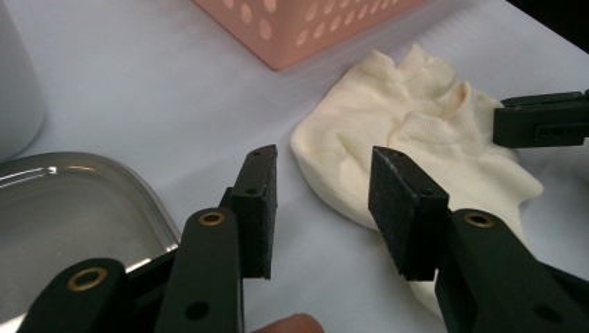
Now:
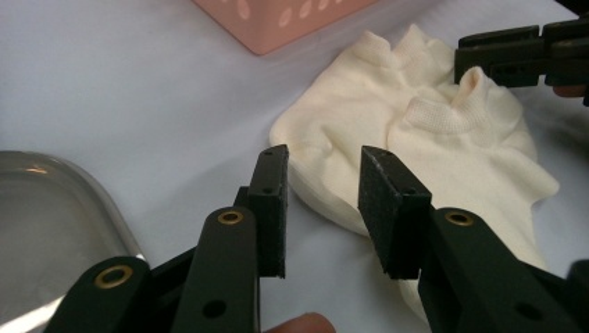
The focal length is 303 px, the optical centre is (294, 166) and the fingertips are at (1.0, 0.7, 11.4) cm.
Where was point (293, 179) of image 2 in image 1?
[313, 179]
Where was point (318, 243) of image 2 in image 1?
[337, 240]
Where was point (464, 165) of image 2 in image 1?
[457, 172]
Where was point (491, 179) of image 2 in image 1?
[481, 184]
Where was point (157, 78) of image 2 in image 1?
[187, 89]
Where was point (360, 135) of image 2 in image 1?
[370, 142]
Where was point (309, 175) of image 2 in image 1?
[328, 176]
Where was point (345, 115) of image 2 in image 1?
[356, 125]
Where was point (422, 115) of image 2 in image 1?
[417, 128]
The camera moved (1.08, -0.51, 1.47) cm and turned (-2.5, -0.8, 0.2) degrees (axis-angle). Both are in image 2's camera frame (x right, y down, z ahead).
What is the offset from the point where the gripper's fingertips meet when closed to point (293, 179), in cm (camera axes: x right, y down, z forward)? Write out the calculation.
Same point in image 1: (313, 179)
Lens distortion: small
Without the rotation = (313, 179) rotated by (2.5, 0.8, -0.2) degrees = (317, 166)
Disparity in x = 317 − 293 = 24 px
Pixels from centre = 317 − 294 = 23 px
Depth = (focal length × move right − pixels from centre × move ahead) / disparity = (303 × 1.08 − 23 × 1.47) / 24 = (327.24 − 33.81) / 24 = 293.43 / 24 = 12.2 cm
Right of the camera = (x − centre x) × depth / focal length = (293 − 294) × 12.2 / 303 = 0.0 cm
Down from the camera = (y − centre y) × depth / focal length = (179 − 166) × 12.2 / 303 = 0.5 cm
From the fingertips = (right, down, depth) − fingertips = (0.0, 0.5, 12.2) − (1.0, 0.7, 11.4) = (-1.0, -0.2, 0.8) cm
Between the fingers? maybe
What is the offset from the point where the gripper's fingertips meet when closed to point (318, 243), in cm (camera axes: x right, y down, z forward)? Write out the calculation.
Same point in image 1: (337, 240)
Lens distortion: small
Without the rotation = (337, 240) rotated by (2.5, 0.8, -0.2) degrees = (341, 226)
Disparity in x = 341 − 318 = 23 px
Pixels from centre = 341 − 294 = 47 px
Depth = (focal length × move right − pixels from centre × move ahead) / disparity = (303 × 1.08 − 47 × 1.47) / 23 = (327.24 − 69.09) / 23 = 258.15 / 23 = 11.2 cm
Right of the camera = (x − centre x) × depth / focal length = (318 − 294) × 11.2 / 303 = 0.9 cm
Down from the camera = (y − centre y) × depth / focal length = (243 − 166) × 11.2 / 303 = 2.8 cm
From the fingertips = (right, down, depth) − fingertips = (0.9, 2.8, 11.2) − (1.0, 0.7, 11.4) = (-0.1, 2.1, -0.2) cm
Between the fingers? no
